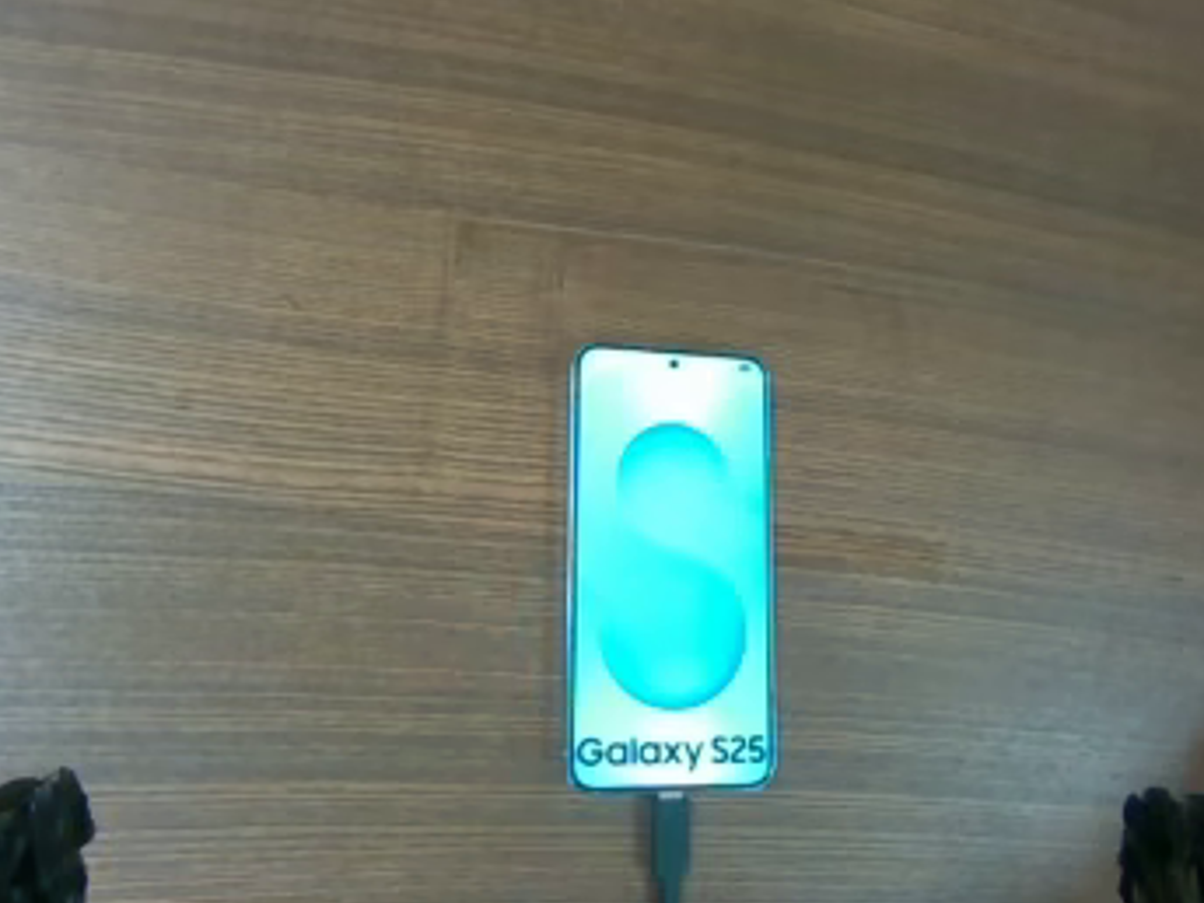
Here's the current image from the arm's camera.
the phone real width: 70 mm.
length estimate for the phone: 144 mm.
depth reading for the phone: 377 mm.
